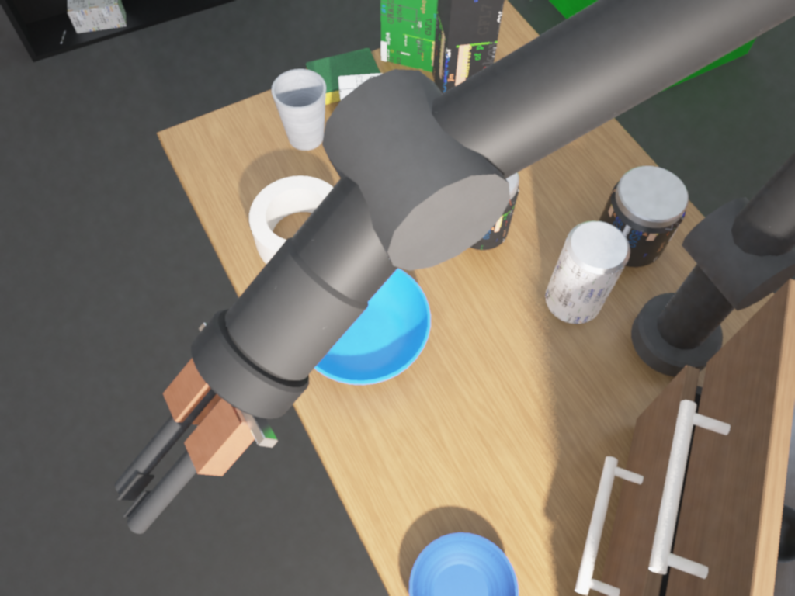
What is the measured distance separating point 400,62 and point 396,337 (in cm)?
43.7

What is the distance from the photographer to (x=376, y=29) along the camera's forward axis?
7.791 feet

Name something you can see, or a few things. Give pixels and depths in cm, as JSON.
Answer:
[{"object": "cup", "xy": [304, 119], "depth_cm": 89.1}, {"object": "jar", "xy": [647, 211], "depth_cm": 79.1}]

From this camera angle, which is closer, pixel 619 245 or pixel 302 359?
pixel 302 359

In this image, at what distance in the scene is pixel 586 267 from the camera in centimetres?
73.1

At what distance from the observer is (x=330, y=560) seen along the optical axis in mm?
1573

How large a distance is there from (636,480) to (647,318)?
21.1cm

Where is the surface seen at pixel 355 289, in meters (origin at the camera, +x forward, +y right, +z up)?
(0.373, -0.022, 0.005)

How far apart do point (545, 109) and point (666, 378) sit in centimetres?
54.7

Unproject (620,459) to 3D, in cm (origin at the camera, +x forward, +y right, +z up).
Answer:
(75.7, 23.7, -17.2)

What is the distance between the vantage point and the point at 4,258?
1.934 metres

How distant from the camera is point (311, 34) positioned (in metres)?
2.361

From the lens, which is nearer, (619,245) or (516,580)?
(516,580)

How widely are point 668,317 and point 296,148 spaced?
51.4 cm

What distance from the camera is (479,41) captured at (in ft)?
2.930

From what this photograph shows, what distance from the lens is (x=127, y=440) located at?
1698mm

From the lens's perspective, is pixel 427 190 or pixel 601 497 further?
pixel 601 497

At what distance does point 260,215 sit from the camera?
844 millimetres
